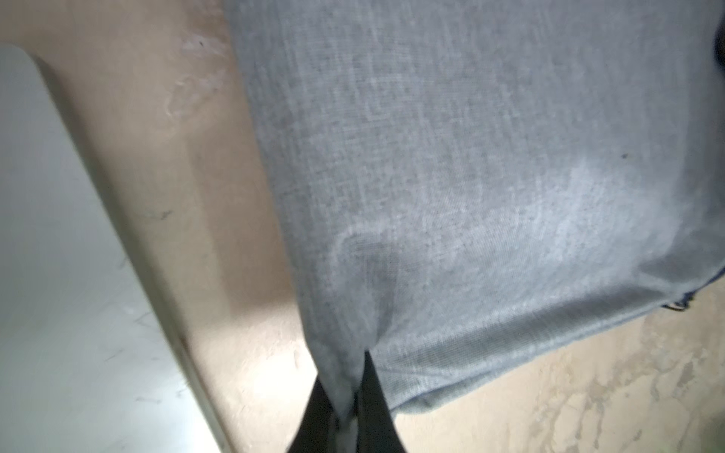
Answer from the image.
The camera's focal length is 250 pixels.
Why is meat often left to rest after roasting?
Resting allows the juices to redistribute, so that the meat stays moist when it is carved.
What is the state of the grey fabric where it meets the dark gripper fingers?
Bunched together
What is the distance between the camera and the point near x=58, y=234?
0.100 m.
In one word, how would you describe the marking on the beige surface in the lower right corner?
Mottled
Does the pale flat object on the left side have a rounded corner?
Yes, it does.
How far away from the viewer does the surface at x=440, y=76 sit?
0.087 m.
